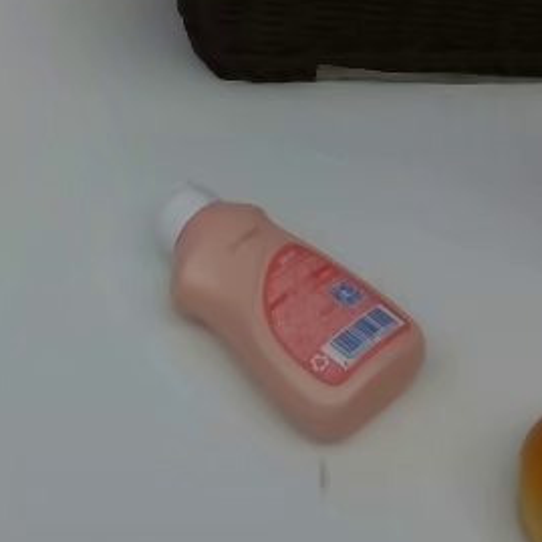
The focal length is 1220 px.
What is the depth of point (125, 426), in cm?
42.7
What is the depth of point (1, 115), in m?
0.519
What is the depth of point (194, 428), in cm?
42.7
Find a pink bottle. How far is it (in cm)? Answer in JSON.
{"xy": [313, 331], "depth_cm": 41.1}
